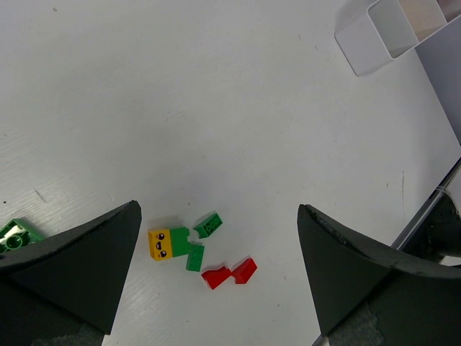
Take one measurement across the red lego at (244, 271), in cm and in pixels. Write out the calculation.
Real size: about 3.5 cm
Edge pixels: (235, 280), (255, 263)
Size in pixels = sqrt((255 - 235)^2 + (280 - 263)^2) = 26 px
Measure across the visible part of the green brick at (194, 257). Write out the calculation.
Real size: about 3.2 cm
Edge pixels: (192, 270), (198, 244)
Size in pixels = sqrt((198 - 192)^2 + (270 - 244)^2) = 27 px
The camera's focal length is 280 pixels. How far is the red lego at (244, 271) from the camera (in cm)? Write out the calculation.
Distance from the camera = focal length * real size / size in pixels = 280 * 3.5 / 26 = 37.7 cm
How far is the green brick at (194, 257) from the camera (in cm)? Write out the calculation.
Distance from the camera = focal length * real size / size in pixels = 280 * 3.2 / 27 = 33.2 cm
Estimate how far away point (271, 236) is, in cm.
40.2
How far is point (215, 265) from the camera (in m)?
0.36
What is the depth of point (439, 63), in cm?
61.4
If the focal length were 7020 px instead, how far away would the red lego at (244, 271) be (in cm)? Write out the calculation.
Distance from the camera = focal length * real size / size in pixels = 7020 * 3.5 / 26 = 945.0 cm
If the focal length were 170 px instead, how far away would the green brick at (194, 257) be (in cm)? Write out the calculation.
Distance from the camera = focal length * real size / size in pixels = 170 * 3.2 / 27 = 20.1 cm
